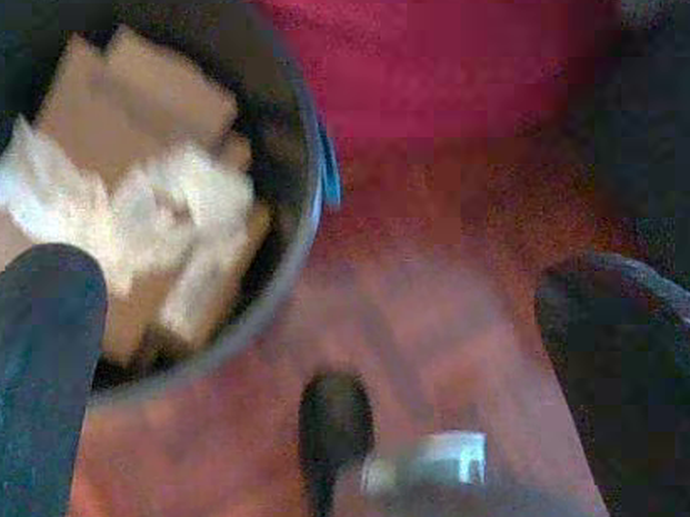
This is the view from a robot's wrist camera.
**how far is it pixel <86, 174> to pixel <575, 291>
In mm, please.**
My estimate is 481 millimetres.

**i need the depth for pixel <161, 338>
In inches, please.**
Roughly 18.8 inches.

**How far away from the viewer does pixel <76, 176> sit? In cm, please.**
About 50.7 centimetres.

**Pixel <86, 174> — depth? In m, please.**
Estimated at 0.509 metres.

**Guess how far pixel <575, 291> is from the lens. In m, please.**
It's about 0.096 metres away.

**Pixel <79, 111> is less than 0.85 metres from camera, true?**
yes

